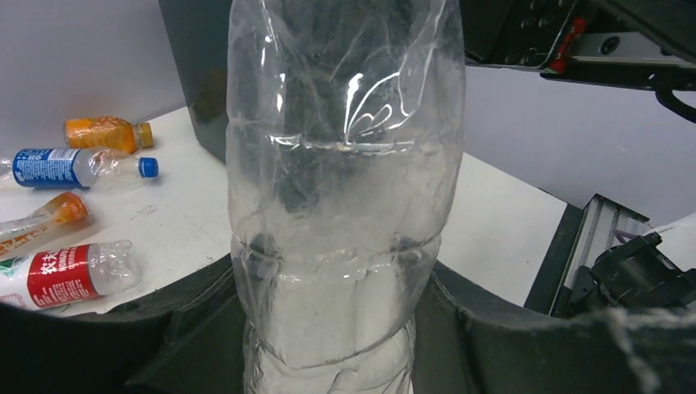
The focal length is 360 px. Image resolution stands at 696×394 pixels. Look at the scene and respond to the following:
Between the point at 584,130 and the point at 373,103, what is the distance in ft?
2.265

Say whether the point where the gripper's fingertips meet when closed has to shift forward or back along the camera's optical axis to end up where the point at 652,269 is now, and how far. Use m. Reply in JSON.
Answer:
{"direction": "forward", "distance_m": 0.202}

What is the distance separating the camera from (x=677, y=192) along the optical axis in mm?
585

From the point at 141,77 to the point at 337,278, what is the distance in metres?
0.679

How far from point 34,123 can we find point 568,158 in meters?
0.890

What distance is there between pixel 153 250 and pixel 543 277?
54.7 cm

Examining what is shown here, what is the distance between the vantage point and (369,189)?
8.5 centimetres

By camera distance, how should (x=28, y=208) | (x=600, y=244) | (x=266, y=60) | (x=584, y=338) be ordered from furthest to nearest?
(x=600, y=244) → (x=28, y=208) → (x=266, y=60) → (x=584, y=338)

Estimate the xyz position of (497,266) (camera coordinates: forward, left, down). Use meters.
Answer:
(0.521, -0.223, 0.096)

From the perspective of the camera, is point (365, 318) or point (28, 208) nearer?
point (365, 318)

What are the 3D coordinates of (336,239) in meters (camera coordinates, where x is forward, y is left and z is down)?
(0.087, 0.002, 0.009)

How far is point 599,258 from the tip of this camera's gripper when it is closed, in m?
0.390

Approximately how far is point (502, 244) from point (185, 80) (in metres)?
0.548

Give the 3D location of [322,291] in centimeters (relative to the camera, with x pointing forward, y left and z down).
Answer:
(8.8, 0.6, 2.2)

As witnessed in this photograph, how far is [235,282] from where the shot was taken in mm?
97

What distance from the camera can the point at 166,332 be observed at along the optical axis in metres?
0.062

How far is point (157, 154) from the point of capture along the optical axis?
23.59 inches

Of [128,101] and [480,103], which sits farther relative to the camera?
[480,103]

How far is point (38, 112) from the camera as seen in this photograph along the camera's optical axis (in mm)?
515

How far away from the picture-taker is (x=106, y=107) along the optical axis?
59.1 cm

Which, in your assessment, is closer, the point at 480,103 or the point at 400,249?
the point at 400,249

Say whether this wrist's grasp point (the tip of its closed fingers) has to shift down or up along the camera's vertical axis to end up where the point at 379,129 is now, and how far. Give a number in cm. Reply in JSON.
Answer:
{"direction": "up", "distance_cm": 3.4}

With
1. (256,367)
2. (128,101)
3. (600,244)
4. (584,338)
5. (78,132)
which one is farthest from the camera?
(128,101)

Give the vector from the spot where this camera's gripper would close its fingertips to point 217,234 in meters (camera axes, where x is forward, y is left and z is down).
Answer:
(0.347, 0.175, 0.029)

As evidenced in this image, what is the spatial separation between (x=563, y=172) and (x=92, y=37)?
2.739 ft

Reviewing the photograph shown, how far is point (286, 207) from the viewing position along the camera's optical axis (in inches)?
3.36

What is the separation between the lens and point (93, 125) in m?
0.540
